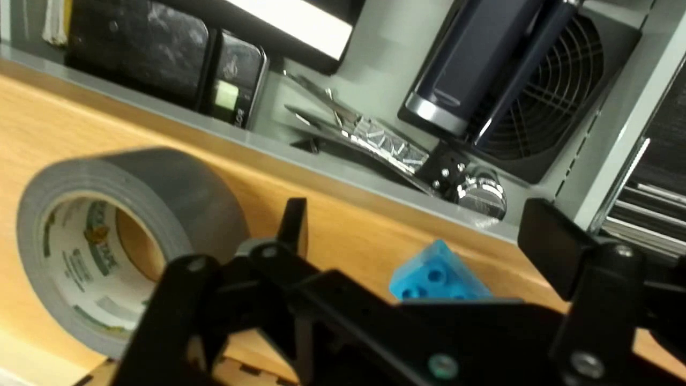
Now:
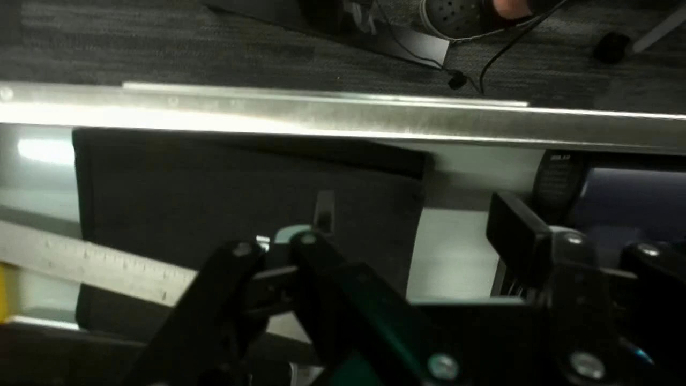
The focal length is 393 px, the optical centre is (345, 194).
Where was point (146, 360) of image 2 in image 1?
on the gripper
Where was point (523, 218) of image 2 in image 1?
on the gripper
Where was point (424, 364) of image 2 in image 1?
on the gripper
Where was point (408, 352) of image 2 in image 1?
on the gripper
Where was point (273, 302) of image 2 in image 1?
on the gripper
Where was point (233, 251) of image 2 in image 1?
on the gripper
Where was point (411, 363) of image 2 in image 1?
on the gripper
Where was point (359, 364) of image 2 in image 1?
on the gripper
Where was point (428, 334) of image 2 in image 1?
on the gripper
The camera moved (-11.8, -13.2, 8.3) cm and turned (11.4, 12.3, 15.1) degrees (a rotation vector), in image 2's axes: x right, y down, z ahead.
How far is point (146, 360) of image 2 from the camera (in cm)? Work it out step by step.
In image 1: it moves with the camera, so can't triangulate
Estimated depth ≈ 7.7 cm
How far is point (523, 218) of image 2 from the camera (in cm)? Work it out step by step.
In image 1: it moves with the camera, so can't triangulate
Estimated depth ≈ 13.9 cm
